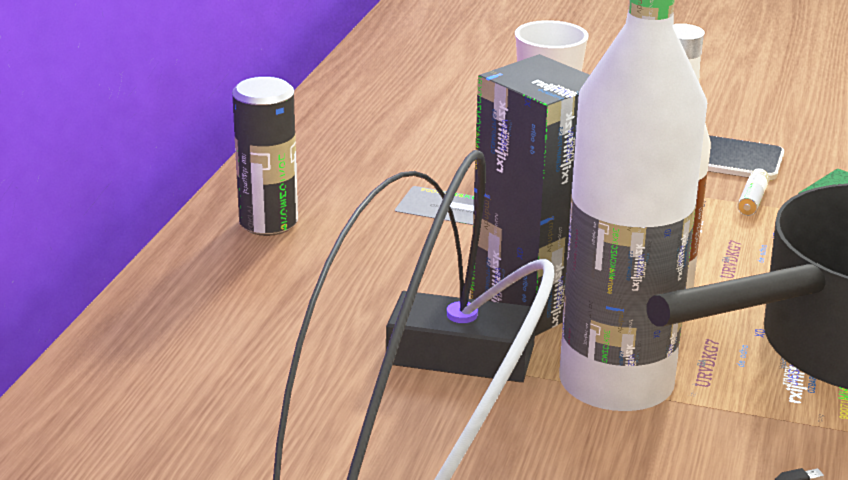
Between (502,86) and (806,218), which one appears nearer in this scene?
(502,86)

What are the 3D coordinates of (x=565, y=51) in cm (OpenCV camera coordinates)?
(13.7, -18.3, 144.4)

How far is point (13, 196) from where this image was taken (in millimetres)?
1186

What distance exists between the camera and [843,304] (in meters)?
1.10

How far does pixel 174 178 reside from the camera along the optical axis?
4.849 ft

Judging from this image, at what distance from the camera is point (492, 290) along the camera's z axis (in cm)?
109.1

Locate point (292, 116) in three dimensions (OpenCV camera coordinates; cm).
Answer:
(-11.4, -10.7, 128.8)

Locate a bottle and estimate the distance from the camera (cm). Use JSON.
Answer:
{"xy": [631, 213], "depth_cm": 102.3}

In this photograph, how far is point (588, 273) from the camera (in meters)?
1.06

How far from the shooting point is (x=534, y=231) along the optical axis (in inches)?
45.11

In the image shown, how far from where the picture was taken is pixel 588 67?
168.1 cm

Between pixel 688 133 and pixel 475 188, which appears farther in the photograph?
pixel 475 188

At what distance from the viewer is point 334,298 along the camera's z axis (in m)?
1.24

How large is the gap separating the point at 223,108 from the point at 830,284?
71.6 centimetres

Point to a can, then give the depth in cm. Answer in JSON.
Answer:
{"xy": [265, 155], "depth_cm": 128.6}

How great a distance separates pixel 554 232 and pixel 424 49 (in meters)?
0.61

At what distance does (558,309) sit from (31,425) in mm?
417

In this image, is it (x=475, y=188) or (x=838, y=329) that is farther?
(x=475, y=188)

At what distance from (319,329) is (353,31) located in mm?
656
